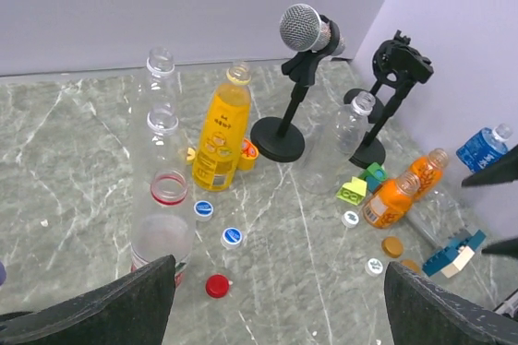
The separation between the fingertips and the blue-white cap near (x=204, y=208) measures 17 in.
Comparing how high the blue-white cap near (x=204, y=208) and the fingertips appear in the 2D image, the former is higher.
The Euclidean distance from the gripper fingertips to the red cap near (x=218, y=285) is 15 in.
